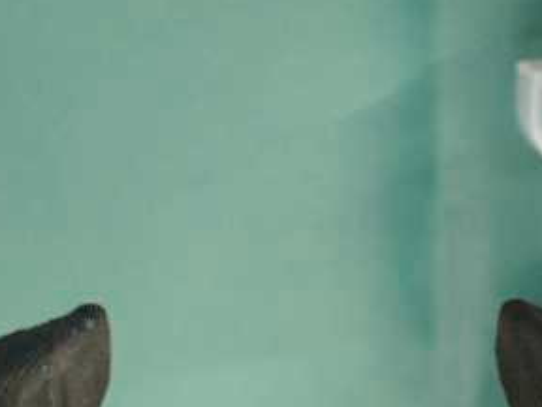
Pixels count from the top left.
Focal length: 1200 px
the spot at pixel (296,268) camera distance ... 40.7 cm
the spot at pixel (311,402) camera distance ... 42.7 cm
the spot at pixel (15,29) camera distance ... 36.4 cm
